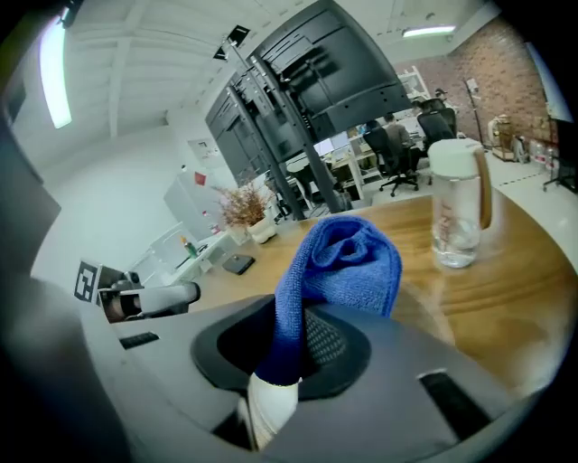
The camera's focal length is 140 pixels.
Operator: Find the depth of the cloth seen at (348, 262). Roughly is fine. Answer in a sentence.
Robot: The camera sees the cloth seen at (348, 262) at a depth of 10 centimeters.
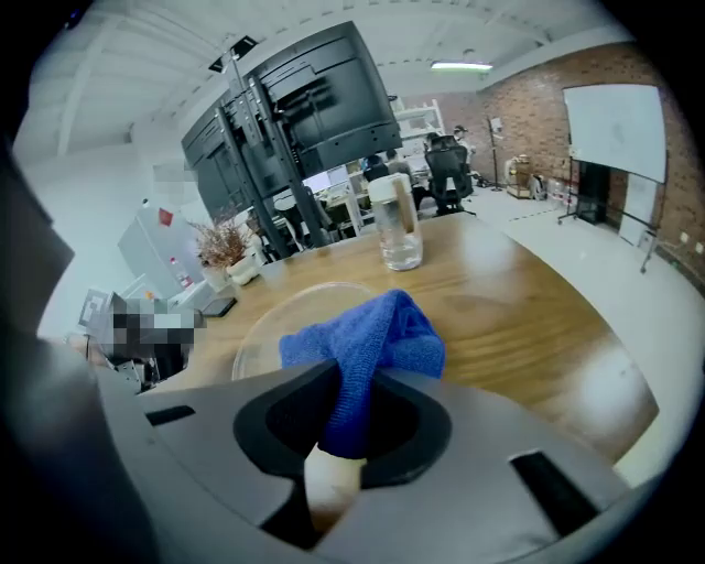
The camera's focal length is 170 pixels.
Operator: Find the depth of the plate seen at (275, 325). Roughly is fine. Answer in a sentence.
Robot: The camera sees the plate seen at (275, 325) at a depth of 28 centimeters.
